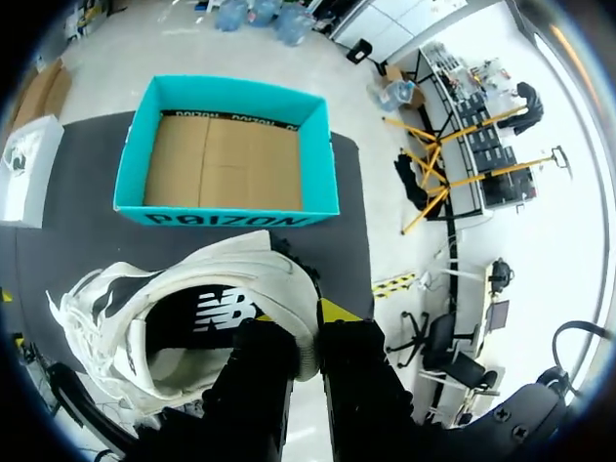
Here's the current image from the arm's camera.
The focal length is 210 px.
[INFO] farther from viewpoint point [211, 62] vs point [323, 51]: point [323, 51]
[INFO] farther from viewpoint point [239, 66] vs point [333, 73]: point [333, 73]
[INFO] farther from viewpoint point [302, 118] vs point [468, 289]: point [468, 289]
[INFO] spatial distance point [239, 66] to point [302, 118] (feet): 4.7
